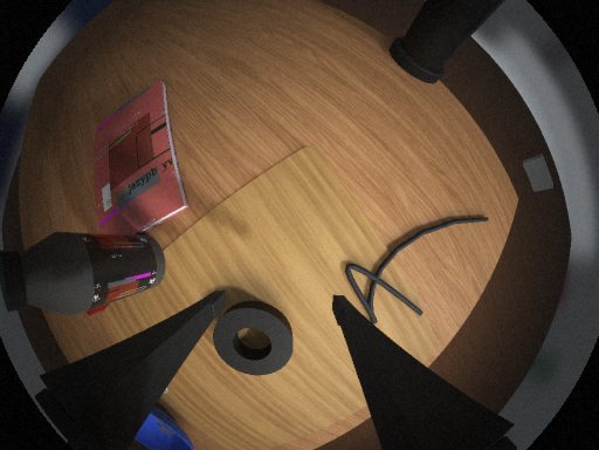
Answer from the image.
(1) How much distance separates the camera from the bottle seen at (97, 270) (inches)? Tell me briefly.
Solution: Somewhere near 2.8 in.
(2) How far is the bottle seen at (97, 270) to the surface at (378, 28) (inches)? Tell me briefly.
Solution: Roughly 85.1 in in a straight line.
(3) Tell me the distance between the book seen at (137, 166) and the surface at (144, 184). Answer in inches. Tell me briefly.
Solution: About 1.0 in, straight-line.
